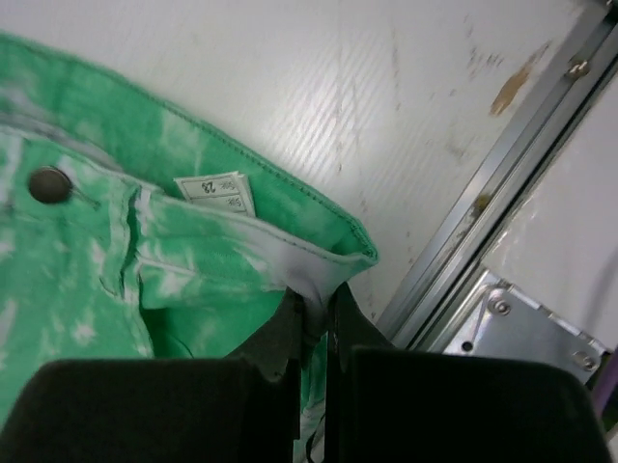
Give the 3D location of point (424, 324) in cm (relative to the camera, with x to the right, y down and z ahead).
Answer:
(6.6, 5.4, 22.4)

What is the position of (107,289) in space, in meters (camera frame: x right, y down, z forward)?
(-0.110, 0.030, 0.201)

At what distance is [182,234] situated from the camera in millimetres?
185

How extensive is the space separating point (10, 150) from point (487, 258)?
261 mm

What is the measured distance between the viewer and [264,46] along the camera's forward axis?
0.208 m

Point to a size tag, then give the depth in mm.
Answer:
(214,193), 194 mm

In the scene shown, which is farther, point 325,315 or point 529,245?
point 529,245

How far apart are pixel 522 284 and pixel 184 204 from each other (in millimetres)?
189

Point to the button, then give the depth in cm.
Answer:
[48,184], 19.3 cm

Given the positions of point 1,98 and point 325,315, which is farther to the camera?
point 1,98

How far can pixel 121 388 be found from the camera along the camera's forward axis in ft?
0.105

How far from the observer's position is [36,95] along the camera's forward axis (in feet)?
0.655

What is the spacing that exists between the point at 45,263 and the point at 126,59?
122 millimetres

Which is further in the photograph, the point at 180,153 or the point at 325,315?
the point at 180,153

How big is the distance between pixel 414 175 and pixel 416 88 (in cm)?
4.8

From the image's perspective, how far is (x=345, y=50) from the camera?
207mm

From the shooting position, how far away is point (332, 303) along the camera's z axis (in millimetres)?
122

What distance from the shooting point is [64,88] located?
0.655 feet

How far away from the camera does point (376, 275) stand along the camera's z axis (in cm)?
22.2
